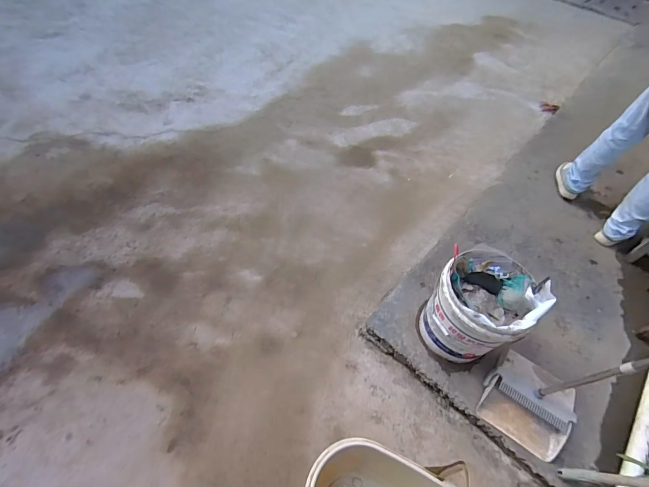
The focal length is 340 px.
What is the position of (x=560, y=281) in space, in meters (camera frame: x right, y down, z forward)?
(1.022, 0.167, 1.457)

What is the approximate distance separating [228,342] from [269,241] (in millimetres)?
476

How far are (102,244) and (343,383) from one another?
1127 millimetres

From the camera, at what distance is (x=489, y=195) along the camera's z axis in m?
1.781

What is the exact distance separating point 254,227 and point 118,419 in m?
0.865

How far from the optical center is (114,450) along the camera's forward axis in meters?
1.016

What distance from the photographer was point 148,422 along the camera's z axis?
1.054m

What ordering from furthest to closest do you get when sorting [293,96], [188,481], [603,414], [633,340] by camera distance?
[293,96], [633,340], [603,414], [188,481]

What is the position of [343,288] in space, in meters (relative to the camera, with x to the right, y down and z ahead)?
(0.079, 0.188, 1.410)

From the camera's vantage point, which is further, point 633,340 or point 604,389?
point 633,340

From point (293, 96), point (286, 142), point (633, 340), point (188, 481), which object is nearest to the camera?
point (188, 481)

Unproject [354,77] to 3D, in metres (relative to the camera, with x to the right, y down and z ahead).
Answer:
(0.221, -1.235, 2.489)

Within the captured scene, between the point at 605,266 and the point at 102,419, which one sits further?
the point at 605,266

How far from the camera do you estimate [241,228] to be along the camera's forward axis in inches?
60.89

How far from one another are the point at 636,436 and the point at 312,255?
4.083 ft

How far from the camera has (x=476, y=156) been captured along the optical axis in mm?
2038

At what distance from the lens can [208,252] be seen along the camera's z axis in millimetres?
1443

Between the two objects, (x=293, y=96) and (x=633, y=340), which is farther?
(x=293, y=96)

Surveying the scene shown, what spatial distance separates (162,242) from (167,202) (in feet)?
0.776

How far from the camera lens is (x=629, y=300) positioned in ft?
4.787

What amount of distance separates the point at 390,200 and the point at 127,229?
121.7 cm

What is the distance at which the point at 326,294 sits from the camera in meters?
1.377

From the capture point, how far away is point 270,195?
1695 millimetres
